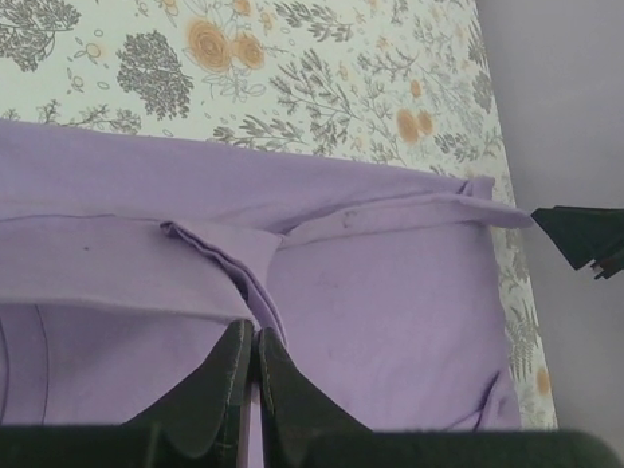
### Give me the range from the camera to point x=388, y=62.
I'd estimate 0.581 m.

### Let me know the depth of point x=169, y=23.
It's about 0.373 m away.

### i need the depth for point x=126, y=32
0.345 m.

### Quick one: depth of point x=38, y=216?
0.269 m or so.

### What's the length of the vector from point x=38, y=216 to point x=169, y=23?
roughly 0.180 m

### So how far away from us is point x=318, y=377 in this picture?
Approximately 0.417 m.

### ok so point x=50, y=357 and point x=274, y=34, which one is further away from the camera in this shot
That's point x=274, y=34.

### Checking: how far is point x=388, y=62 from point x=50, y=357?
It's about 0.456 m.

